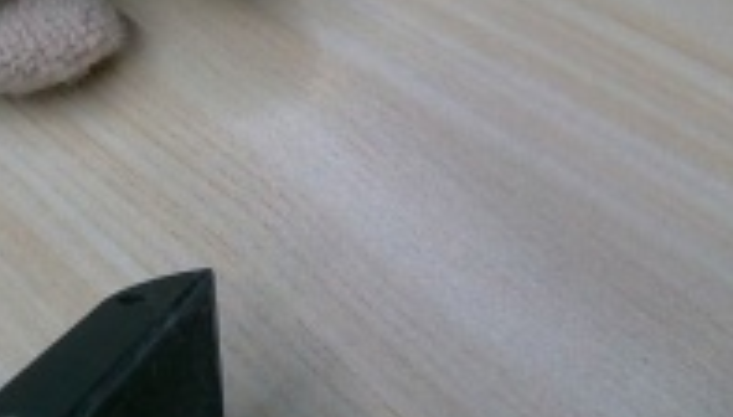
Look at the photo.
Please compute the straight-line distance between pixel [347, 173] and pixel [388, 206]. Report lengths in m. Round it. 0.01m
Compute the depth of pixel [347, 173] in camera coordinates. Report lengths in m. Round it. 0.12m
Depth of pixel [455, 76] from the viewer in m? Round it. 0.13m
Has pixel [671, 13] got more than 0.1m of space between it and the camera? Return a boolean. true
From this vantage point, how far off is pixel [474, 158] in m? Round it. 0.12m
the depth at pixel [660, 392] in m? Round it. 0.10m
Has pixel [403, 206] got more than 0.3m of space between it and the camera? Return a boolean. false
